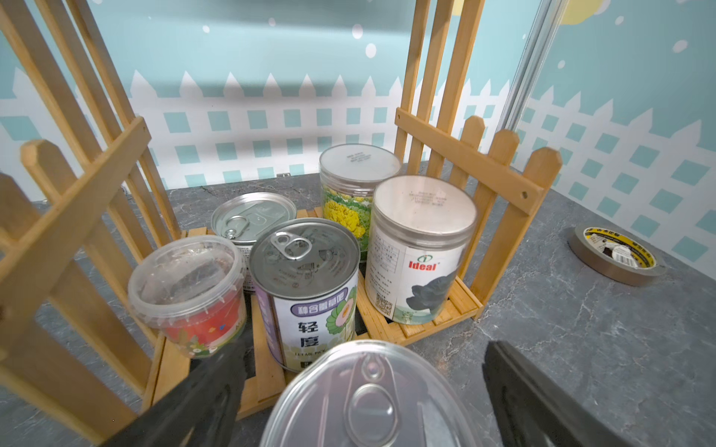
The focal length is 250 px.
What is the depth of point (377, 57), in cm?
46.5
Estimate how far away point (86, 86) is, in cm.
16.3
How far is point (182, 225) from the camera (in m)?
0.342
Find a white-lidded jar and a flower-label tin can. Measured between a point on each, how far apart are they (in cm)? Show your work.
White-lidded jar: pixel (423, 211), depth ~ 19.0 cm
Flower-label tin can: pixel (304, 258), depth ~ 17.0 cm
Difference in the image plane ~ 9.1 cm
Depth difference = 19.0 - 17.0 = 2.0 cm
Straight-line distance = sqrt(difference in the image plane**2 + depth difference**2) = sqrt(9.1**2 + 2.0**2) = 9.3 cm
